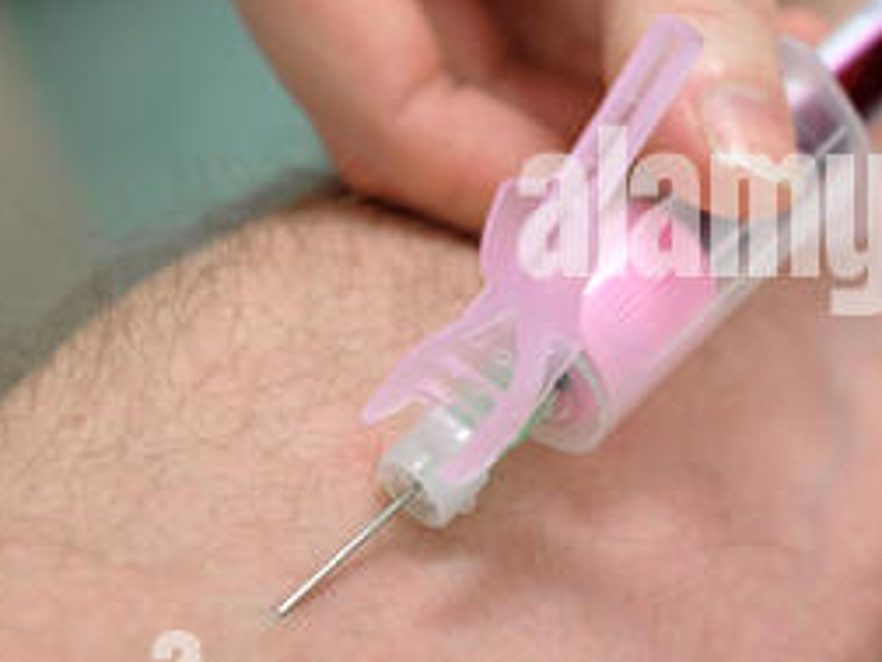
The camera is separated from the pink wing of needle holder by 27.8 centimeters.
The direct distance between the pink wing of needle holder at (526, 292) and the metal needle at (348, 548) works out to 4.1 centimeters.
By my estimate, the metal needle is 28.1 centimeters from the camera.
Looking through the camera, the pink plastic device is about 28.5 centimeters away.
